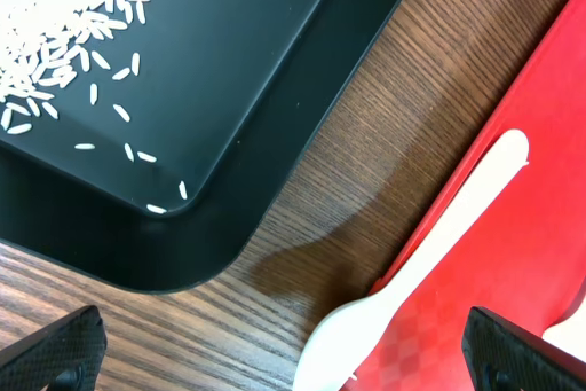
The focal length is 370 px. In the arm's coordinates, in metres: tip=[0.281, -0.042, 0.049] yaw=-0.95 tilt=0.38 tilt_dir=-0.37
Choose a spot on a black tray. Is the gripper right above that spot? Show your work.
Black tray: at (207, 158)
Where the gripper would land: (236, 240)
Gap right in the picture ≈ -0.010 m
Gap up in the picture ≈ 0.034 m
Picture right, in the arm's axes = (cos(yaw), sin(yaw)) = (cos(-0.95), sin(-0.95)) = (0.582, -0.813)
Picture up, in the arm's axes = (-sin(yaw), cos(yaw)) = (0.813, 0.582)
Move = gap right × picture right + gap up × picture up = -0.010 × (0.582, -0.813) + 0.034 × (0.813, 0.582) = (0.022, 0.028) m
Goal = tip + move = (0.281, -0.042) + (0.022, 0.028) = (0.303, -0.014) m
Distance to move = √(0.022² + 0.028²) = 0.036 m
Lined up (within 0.02 m)? 0.036 ≥ 0.02, so no
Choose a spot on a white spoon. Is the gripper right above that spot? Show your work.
White spoon: at (434, 250)
Where the gripper would land: (236, 240)
Gap right in the picture ≈ 0.093 m
Gap up in the picture ≈ -0.012 m
Picture right, in the arm's axes = (cos(yaw), sin(yaw)) = (cos(-0.95), sin(-0.95)) = (0.582, -0.813)
Picture up, in the arm's axes = (-sin(yaw), cos(yaw)) = (0.813, 0.582)
Move = gap right × picture right + gap up × picture up = 0.093 × (0.582, -0.813) + (-0.012) × (0.813, 0.582) = (0.044, -0.083) m
Goal = tip + move = (0.281, -0.042) + (0.044, -0.083) = (0.325, -0.125) m
Distance to move = √(0.044² + (-0.083)²) = 0.094 m
Lined up (within 0.02 m)? 0.094 ≥ 0.02, so no
